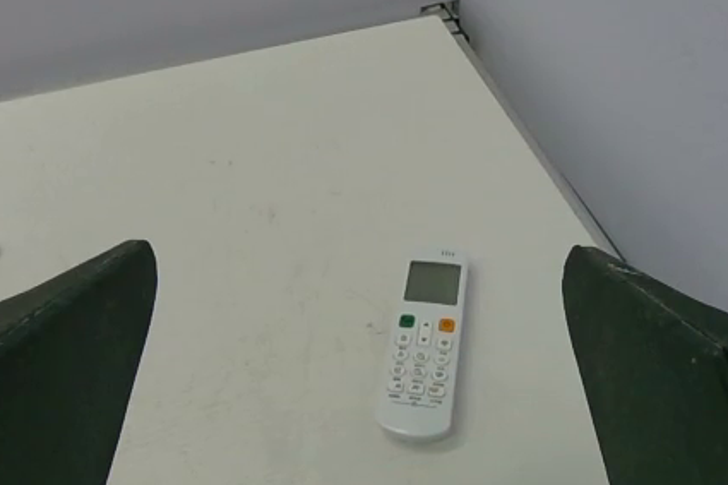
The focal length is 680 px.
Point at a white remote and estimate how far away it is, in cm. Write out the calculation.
Location: (425, 343)
Edge pixels: (390, 340), (459, 348)
Span in pixels = sqrt((459 - 390)^2 + (348 - 340)^2) = 69 px
Actual span ≈ 4.5 cm
Distance = focal length * actual span / span in pixels = 680 * 4.5 / 69 = 44.3 cm
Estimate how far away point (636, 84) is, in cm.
48.6
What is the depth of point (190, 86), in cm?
67.6
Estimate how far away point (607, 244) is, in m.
0.53
